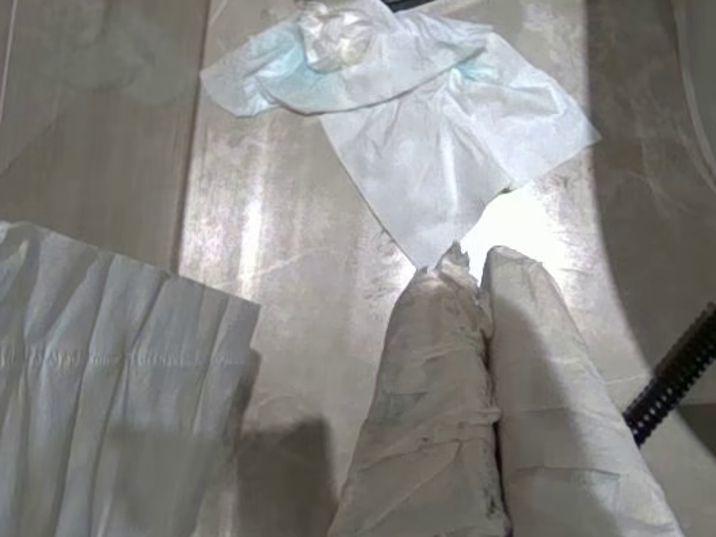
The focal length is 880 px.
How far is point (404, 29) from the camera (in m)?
0.620
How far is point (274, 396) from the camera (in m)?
0.622
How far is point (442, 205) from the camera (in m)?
0.628
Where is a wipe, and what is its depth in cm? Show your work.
Pixel: (448, 118)
Endpoints: (347, 170), (467, 23)
Apparent size = √((467 − 347)² + (170 − 23)²) = 190 px
Actual size ≈ 13.5 cm
Depth = focal length × actual size ÷ apparent size = 880 × 13.5 ÷ 190 = 62.5 cm
